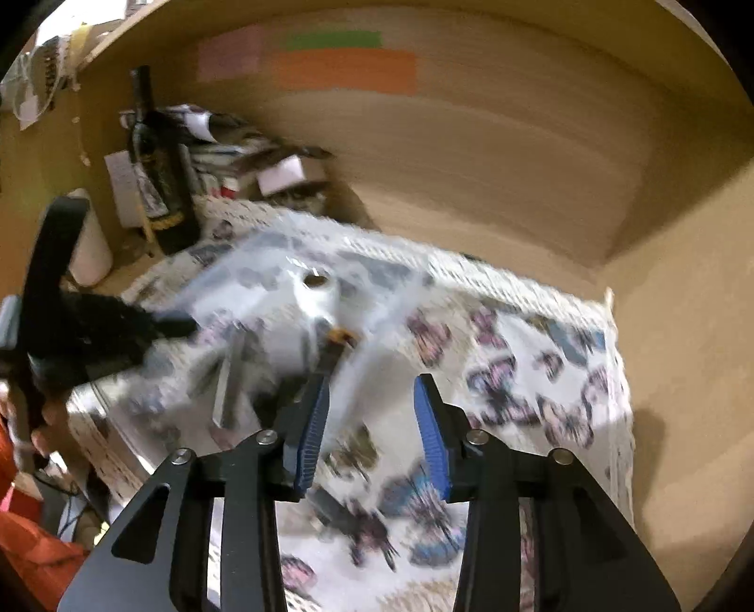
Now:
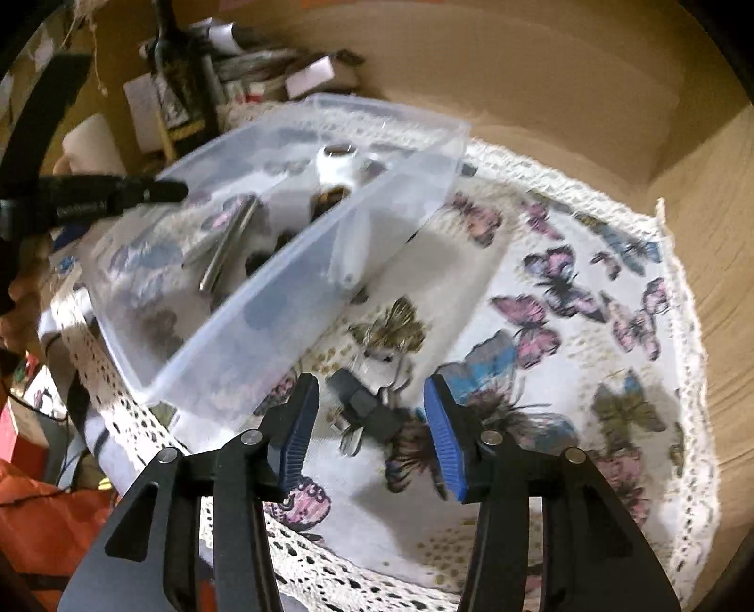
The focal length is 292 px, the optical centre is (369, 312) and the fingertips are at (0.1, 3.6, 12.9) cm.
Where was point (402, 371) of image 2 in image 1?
[361, 486]
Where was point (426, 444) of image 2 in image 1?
[380, 535]
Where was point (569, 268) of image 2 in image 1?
[509, 378]
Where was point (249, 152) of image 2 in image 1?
[229, 266]
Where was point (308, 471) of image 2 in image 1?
[295, 552]
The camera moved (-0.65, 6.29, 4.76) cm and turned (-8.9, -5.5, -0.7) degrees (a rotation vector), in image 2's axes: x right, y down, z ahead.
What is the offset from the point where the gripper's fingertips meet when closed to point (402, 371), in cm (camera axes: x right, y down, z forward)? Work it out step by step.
Match in image 1: (361, 486)
Lens distortion: too large to triangulate
Depth by eye: about 15.2 cm
Right of the camera = (x - centre x) * depth / focal length = (402 - 369) * 15.2 / 292 = 1.7 cm
Down from the camera = (y - centre y) * depth / focal length = (371 - 312) * 15.2 / 292 = 3.1 cm
Offset = (right, down, depth) - fingertips = (1.7, 3.1, 15.2) - (0.1, 3.6, 12.9) = (1.6, -0.5, 2.3) cm
Would closing now pinch that exact spot? no
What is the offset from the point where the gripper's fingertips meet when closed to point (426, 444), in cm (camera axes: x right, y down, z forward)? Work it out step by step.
Match in image 1: (380, 535)
Lens distortion: too large to triangulate
Depth by eye: about 13.0 cm
Right of the camera: about 2.7 cm
Down from the camera: about 6.4 cm
Offset = (right, down, depth) - fingertips = (2.7, 6.4, 13.0) - (0.1, 3.6, 12.9) = (2.6, 2.8, 0.1) cm
Would closing now pinch that exact spot? no
